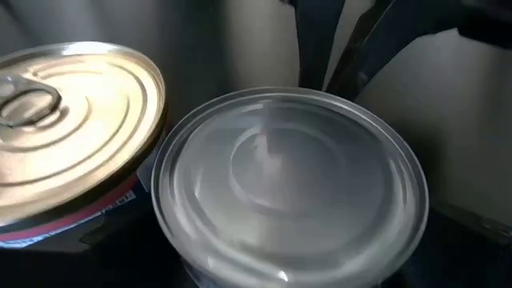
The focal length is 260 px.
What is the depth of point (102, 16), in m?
0.24
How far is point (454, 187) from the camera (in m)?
0.13
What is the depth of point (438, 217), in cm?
7.6
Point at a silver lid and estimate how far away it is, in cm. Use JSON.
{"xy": [290, 200], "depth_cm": 8.5}
